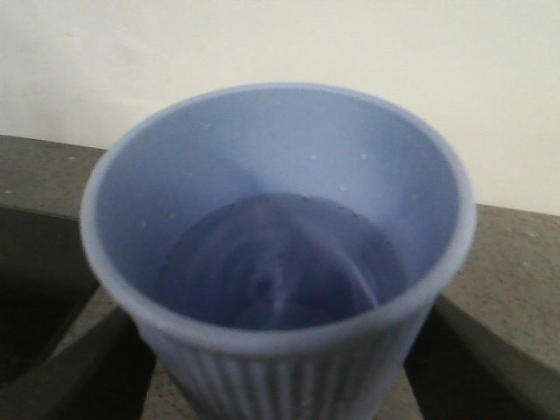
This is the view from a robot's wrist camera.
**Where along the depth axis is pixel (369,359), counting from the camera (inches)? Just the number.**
2.9

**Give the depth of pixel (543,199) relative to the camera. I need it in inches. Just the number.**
14.8

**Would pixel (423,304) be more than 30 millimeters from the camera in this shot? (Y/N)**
Y

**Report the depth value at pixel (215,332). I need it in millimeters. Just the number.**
66

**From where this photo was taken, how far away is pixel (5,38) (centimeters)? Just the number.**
38.3

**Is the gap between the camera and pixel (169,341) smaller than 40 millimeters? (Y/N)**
N

